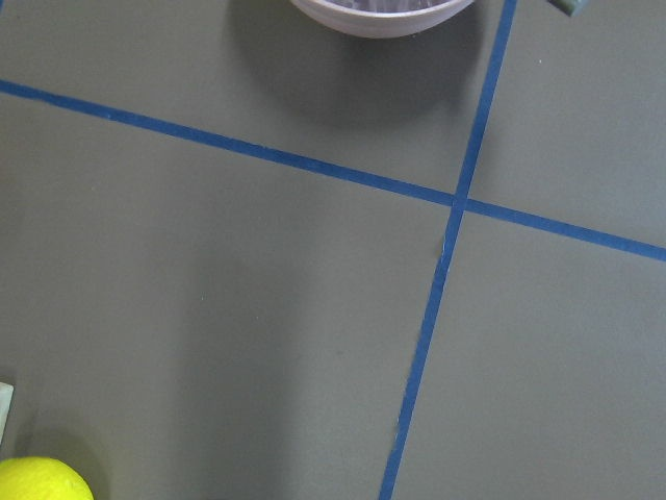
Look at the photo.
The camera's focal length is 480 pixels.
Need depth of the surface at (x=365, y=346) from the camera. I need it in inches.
15 inches

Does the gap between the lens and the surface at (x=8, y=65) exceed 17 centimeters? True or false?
true

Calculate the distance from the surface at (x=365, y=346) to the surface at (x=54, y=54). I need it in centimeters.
35 centimeters

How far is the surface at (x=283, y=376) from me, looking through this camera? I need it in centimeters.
39 centimeters

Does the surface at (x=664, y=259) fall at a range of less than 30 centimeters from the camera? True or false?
false

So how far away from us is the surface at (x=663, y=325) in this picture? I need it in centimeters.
39 centimeters

